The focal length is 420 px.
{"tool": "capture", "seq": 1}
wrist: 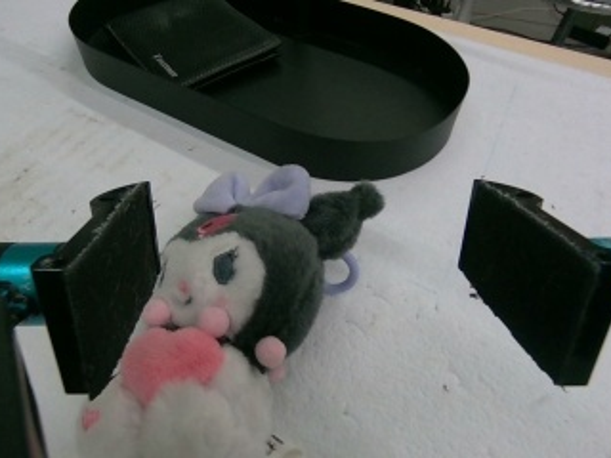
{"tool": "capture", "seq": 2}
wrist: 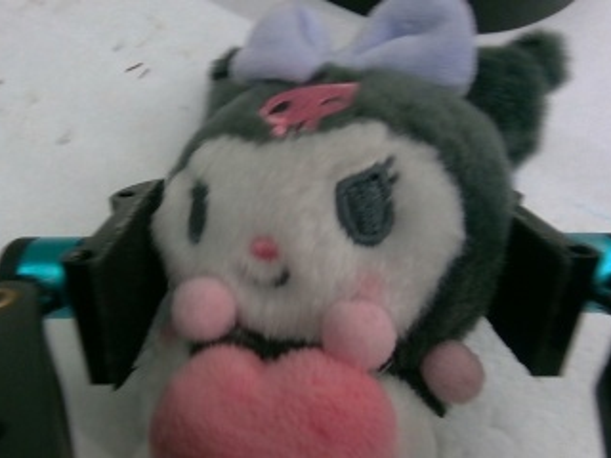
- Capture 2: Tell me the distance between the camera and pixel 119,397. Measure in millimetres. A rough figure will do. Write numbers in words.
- Ninety-four millimetres
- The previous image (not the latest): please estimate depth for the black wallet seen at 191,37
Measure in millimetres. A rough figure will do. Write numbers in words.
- Three hundred three millimetres
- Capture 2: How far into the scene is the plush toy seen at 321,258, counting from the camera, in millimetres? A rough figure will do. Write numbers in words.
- Fifty-two millimetres
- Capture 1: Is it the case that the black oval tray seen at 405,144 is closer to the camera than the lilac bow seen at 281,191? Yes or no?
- No
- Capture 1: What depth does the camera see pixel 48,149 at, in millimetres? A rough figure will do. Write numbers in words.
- Two hundred forty-two millimetres
